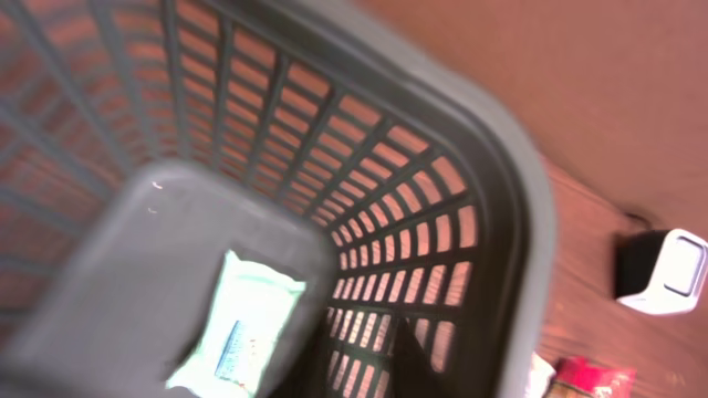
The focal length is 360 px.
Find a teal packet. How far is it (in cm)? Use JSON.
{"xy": [257, 293], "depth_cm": 36.4}
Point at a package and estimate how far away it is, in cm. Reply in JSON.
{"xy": [583, 380], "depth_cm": 45.7}
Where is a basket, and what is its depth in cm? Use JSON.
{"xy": [333, 137], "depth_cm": 25.3}
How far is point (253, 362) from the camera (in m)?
0.346
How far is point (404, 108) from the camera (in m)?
0.201
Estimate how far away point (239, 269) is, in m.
0.365
